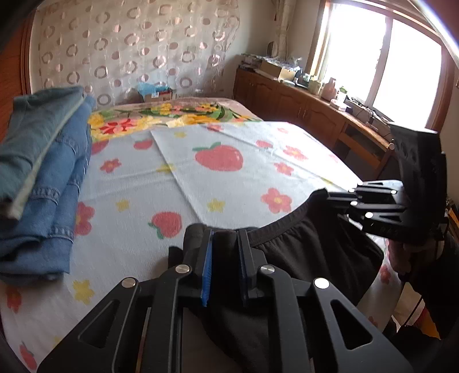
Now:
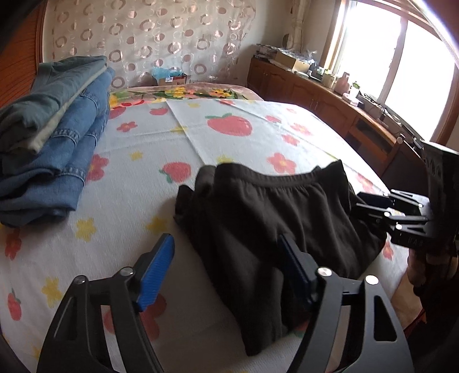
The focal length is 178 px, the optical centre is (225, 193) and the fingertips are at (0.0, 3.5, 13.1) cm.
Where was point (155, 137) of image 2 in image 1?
[141, 180]
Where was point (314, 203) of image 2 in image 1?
[307, 246]
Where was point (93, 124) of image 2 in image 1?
[73, 169]
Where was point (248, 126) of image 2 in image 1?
[238, 158]
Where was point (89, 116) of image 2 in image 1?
[66, 167]
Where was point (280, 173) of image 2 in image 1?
[276, 213]
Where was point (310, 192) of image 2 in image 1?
[302, 232]
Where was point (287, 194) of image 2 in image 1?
[277, 246]
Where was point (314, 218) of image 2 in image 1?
[312, 265]
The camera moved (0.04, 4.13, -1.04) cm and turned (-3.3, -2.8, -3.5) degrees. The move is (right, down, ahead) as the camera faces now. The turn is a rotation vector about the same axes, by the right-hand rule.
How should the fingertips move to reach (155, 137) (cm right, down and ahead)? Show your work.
In image 1: (141, 180)
Lens distortion: too large to triangulate
Depth ≈ 22.1 cm
Right of the camera ≈ -9.4 cm
Down from the camera ≈ -7.6 cm
From the fingertips = (right, down, depth) - fingertips = (-9.4, -7.6, 22.1) - (0.0, 3.5, 13.1) = (-9.4, -11.1, 9.0) cm
Is that point where the fingertips would close? no
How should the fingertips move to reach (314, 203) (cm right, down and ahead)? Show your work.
In image 1: (307, 246)
Lens distortion: too large to triangulate
Depth ≈ 15.1 cm
Right of the camera ≈ 8.3 cm
Down from the camera ≈ 0.9 cm
From the fingertips = (right, down, depth) - fingertips = (8.3, 0.9, 15.1) - (0.0, 3.5, 13.1) = (8.3, -2.6, 2.0) cm
Is that point where the fingertips would close? no
